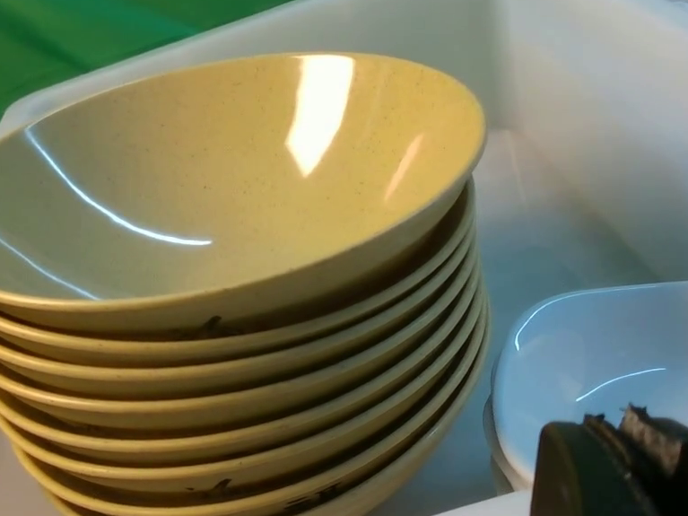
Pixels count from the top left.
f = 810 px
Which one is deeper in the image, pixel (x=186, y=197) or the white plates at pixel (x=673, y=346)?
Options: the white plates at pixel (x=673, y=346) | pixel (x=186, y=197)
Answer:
pixel (x=186, y=197)
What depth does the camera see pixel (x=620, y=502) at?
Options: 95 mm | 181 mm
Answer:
95 mm
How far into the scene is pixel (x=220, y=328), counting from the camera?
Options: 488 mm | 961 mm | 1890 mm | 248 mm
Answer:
248 mm
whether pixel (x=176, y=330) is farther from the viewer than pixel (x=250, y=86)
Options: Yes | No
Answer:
No
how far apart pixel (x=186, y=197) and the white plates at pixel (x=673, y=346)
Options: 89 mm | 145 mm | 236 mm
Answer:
236 mm
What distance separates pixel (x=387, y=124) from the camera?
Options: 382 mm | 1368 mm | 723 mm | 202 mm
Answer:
382 mm
